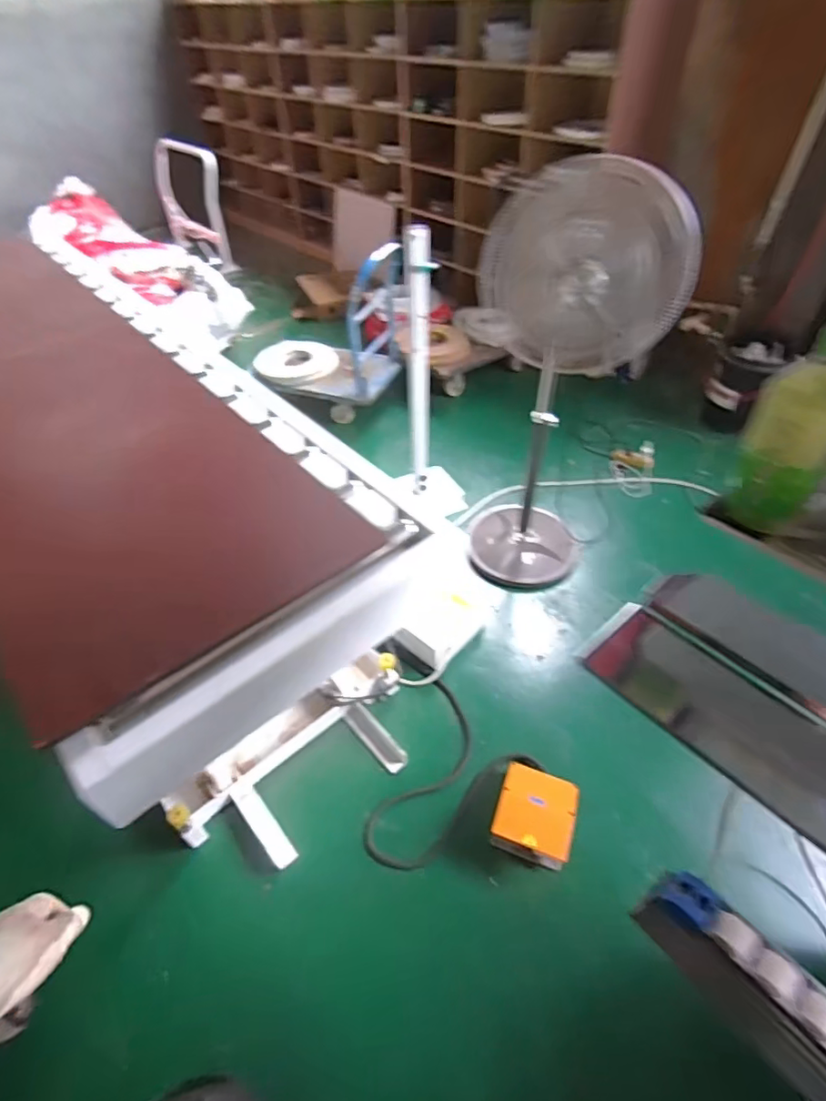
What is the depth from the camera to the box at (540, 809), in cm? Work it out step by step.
Edges: (549, 773), (524, 860)
True size across the line of sight ≈ 23.1 cm
Size in the image = √((549 - 524)² + (860 - 773)²) = 91 px
Focal length ≈ 550 px
Distance = focal length × true size / size in the image = 550 × 23.1 / 91 = 139.6 cm
